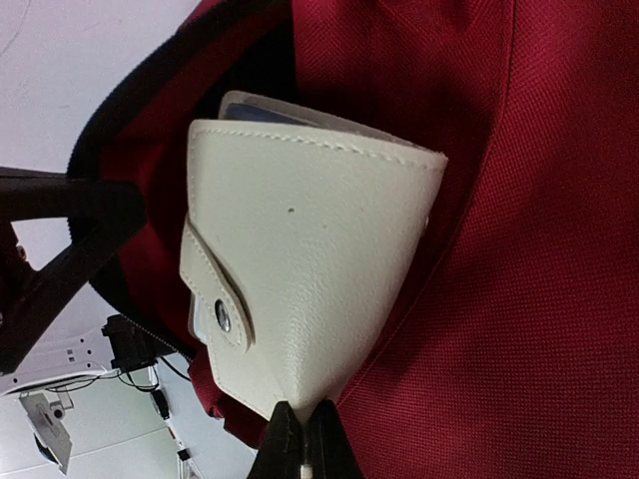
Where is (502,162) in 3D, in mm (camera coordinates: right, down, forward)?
(48, -20, 76)

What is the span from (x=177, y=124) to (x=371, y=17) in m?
0.07

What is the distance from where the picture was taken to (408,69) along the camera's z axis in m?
0.09

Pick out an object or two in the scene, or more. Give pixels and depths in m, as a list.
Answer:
- cream snap-flap wallet (310, 269): 0.077 m

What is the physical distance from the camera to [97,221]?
0.314 ft

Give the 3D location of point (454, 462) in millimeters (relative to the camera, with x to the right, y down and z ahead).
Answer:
(44, 69, 85)

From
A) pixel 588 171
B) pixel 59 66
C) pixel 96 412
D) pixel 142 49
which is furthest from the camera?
pixel 96 412

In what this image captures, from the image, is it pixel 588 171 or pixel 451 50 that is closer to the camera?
pixel 588 171

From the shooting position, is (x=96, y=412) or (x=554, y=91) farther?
(x=96, y=412)

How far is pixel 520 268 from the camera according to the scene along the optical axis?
0.247 feet

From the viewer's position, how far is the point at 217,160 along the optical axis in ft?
0.29

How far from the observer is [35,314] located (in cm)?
8.5

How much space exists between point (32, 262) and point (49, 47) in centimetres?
35.9

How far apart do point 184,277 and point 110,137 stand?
0.05 meters

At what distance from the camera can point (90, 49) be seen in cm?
36.8

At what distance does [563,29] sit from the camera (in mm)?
56

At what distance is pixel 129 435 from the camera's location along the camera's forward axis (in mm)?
1465

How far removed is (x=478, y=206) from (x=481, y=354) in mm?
40
